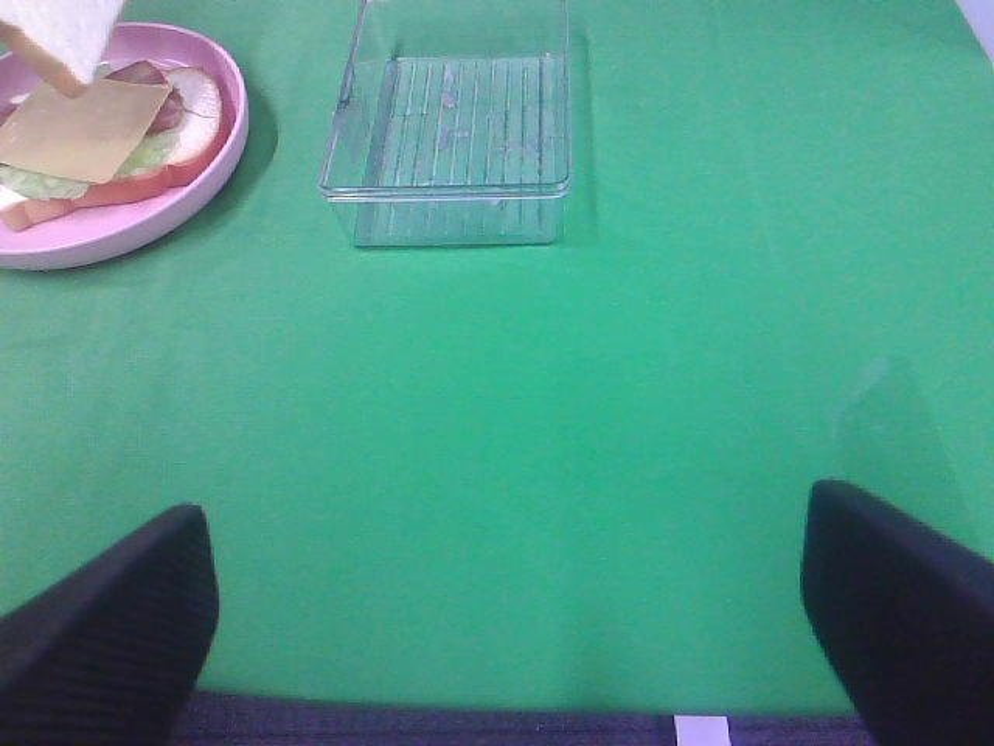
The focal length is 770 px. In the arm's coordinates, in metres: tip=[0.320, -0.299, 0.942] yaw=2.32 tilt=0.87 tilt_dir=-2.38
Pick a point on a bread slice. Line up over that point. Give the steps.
Bread slice: pixel (59, 34)
Where the gripper would land: (492, 686)
Offset right in the image ≈ -0.215 m
Offset up in the image ≈ 0.298 m
Image right, in the arm's axes = (cos(yaw), sin(yaw)) = (cos(2.32), sin(2.32)) = (-0.681, 0.732)
Image up, in the arm's axes = (-sin(yaw), cos(yaw)) = (-0.732, -0.681)
Move = offset right × image right + offset up × image up = -0.215 × (-0.681, 0.732) + 0.298 × (-0.732, -0.681) = (-0.072, -0.360) m
New position = tip + move = (0.320, -0.299) + (-0.072, -0.360) = (0.248, -0.659) m
Distance to move = √((-0.072)² + (-0.360)²) = 0.367 m
Lined up before moving (within 0.02 m)? 0.367 ≥ 0.02, so no
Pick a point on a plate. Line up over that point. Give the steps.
Plate: pixel (95, 233)
Where the gripper would land: (492, 686)
Offset right in the image ≈ -0.227 m
Offset up in the image ≈ 0.247 m
Image right, in the arm's axes = (cos(yaw), sin(yaw)) = (cos(2.32), sin(2.32)) = (-0.681, 0.732)
Image up, in the arm's axes = (-sin(yaw), cos(yaw)) = (-0.732, -0.681)
Move = offset right × image right + offset up × image up = -0.227 × (-0.681, 0.732) + 0.247 × (-0.732, -0.681) = (-0.026, -0.334) m
New position = tip + move = (0.320, -0.299) + (-0.026, -0.334) = (0.294, -0.633) m
Distance to move = √((-0.026)² + (-0.334)²) = 0.335 m
Lined up before moving (within 0.02 m)? 0.335 ≥ 0.02, so no
